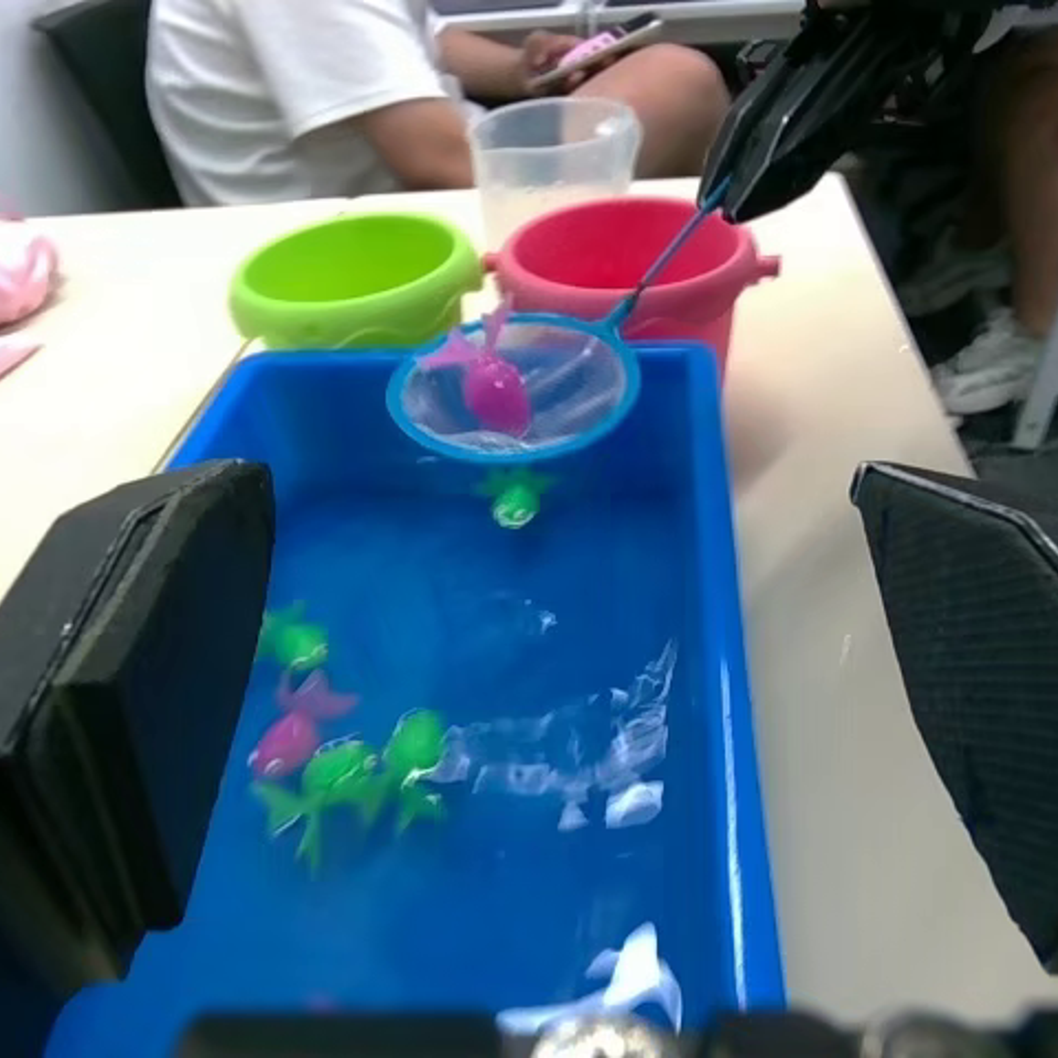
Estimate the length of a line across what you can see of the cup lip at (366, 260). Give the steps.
Real span ≈ 11.6 cm
Edges: (241, 260), (477, 260)
Apparent span = 477 - 241 = 236 px
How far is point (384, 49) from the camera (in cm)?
85.6
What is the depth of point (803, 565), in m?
0.35
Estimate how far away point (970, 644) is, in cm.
7.7
